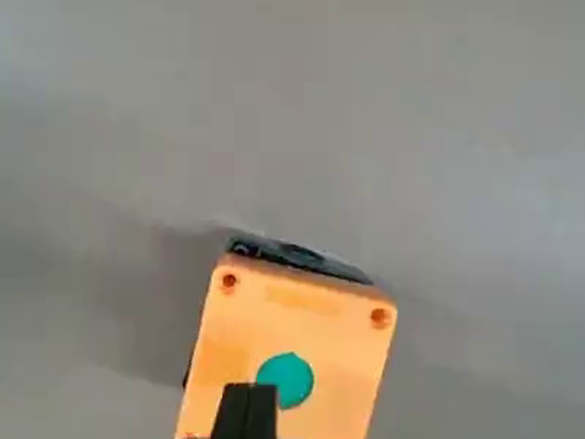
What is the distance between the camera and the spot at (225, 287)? 20.9 centimetres.
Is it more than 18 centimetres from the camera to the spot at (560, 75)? Yes.
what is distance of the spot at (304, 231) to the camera 28.2 centimetres.
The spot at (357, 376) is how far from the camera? 21.2 centimetres.
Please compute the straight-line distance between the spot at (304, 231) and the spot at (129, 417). 13.0 centimetres.
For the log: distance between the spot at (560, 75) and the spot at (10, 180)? 27.5 centimetres.
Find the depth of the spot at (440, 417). 29.5 centimetres.
